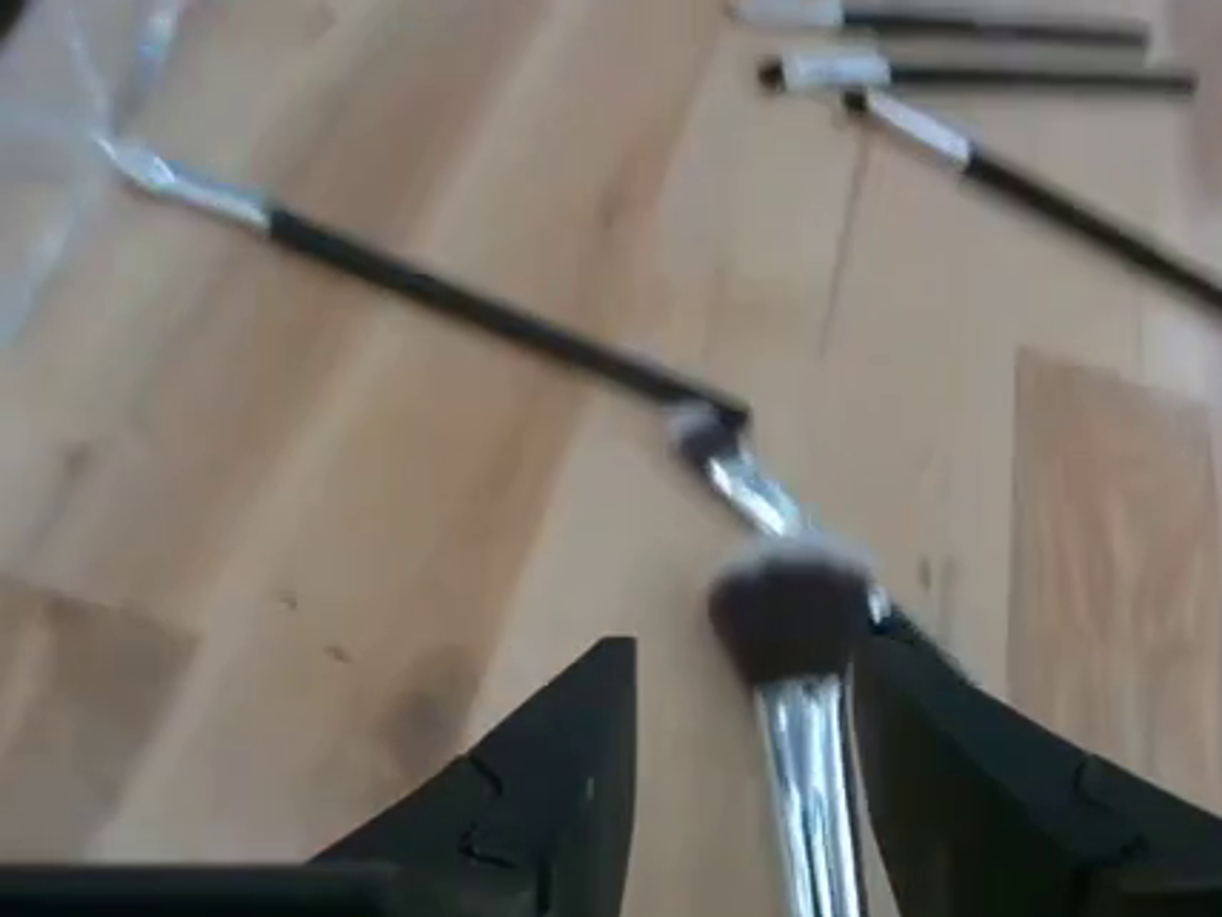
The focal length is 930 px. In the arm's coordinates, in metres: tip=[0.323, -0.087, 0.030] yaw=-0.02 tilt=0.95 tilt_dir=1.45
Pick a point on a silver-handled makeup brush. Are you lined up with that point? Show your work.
Silver-handled makeup brush: at (803, 727)
Spot straight below the gripper: (690, 807)
Gap right in the image ≈ 0.019 m
Gap up in the image ≈ 0.013 m
Image right, in the arm's axes = (cos(yaw), sin(yaw)) = (cos(-0.02), sin(-0.02)) = (1.000, -0.020)
Image up, in the arm's axes = (-sin(yaw), cos(yaw)) = (0.020, 1.000)
Move = gap right · image right + gap up · image up = 0.019 · (1.000, -0.020) + 0.013 · (0.020, 1.000) = (0.019, 0.013) m
Goal = tip + move = (0.323, -0.087) + (0.019, 0.013) = (0.342, -0.074) m
Distance to move = √(0.019² + 0.013²) = 0.023 m
Lined up (within 0.02 m)? 0.023 ≥ 0.02, so no
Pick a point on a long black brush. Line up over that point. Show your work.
Long black brush: at (435, 287)
Spot straight below the gripper: (690, 807)
Gap right in the image ≈ -0.054 m
Gap up in the image ≈ 0.102 m
Image right, in the arm's axes = (cos(yaw), sin(yaw)) = (cos(-0.02), sin(-0.02)) = (1.000, -0.020)
Image up, in the arm's axes = (-sin(yaw), cos(yaw)) = (0.020, 1.000)
Move = gap right · image right + gap up · image up = -0.054 · (1.000, -0.020) + 0.102 · (0.020, 1.000) = (-0.052, 0.103) m
Goal = tip + move = (0.323, -0.087) + (-0.052, 0.103) = (0.271, 0.016) m
Distance to move = √((-0.052)² + 0.103²) = 0.115 m
Lined up already (within 0.02 m)? 0.115 ≥ 0.02, so no
